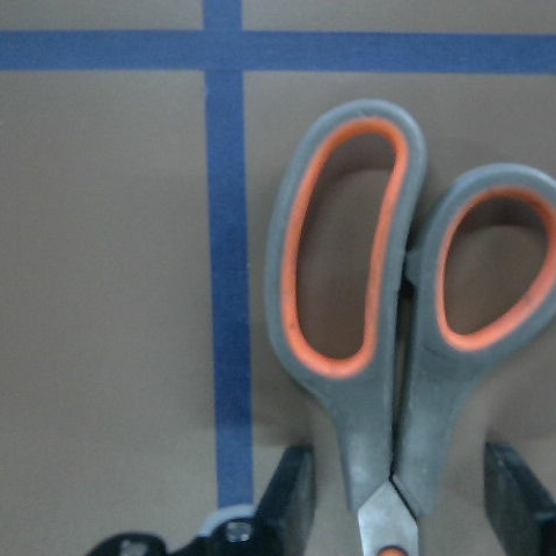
how far to the handle at (352,385) from gripper tips in each direction
A: 1.3cm to the left, 3.3cm down, 2.1cm back B: 1.3cm to the left, 3.3cm up, 2.1cm back
B: 1.3cm to the left, 3.3cm up, 2.1cm back
In a straight line, how far is the scissors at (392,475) from the fingertips?
A: 1.8cm B: 2.9cm
A: 1.8cm
